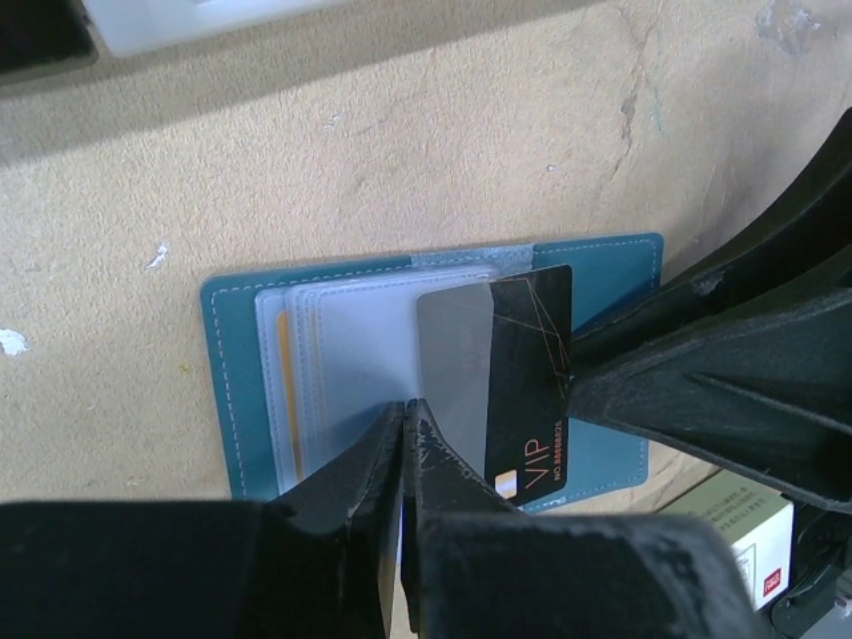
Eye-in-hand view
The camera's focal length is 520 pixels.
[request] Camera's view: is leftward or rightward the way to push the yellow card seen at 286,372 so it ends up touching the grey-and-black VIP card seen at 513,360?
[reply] rightward
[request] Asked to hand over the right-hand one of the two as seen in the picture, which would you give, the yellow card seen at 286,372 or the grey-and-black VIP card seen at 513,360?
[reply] the grey-and-black VIP card
